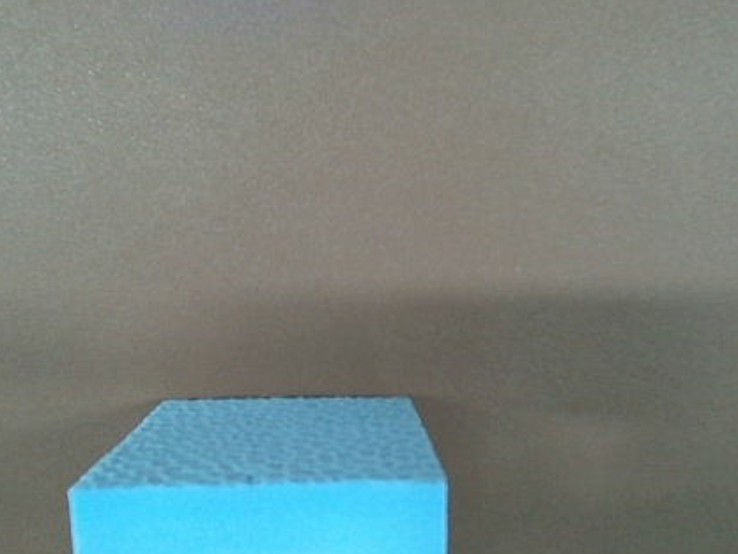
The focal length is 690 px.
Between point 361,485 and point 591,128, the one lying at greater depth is point 591,128.
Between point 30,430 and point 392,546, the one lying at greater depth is point 30,430.
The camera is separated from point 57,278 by 0.161 m.
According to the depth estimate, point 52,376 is 0.163 m from the camera.
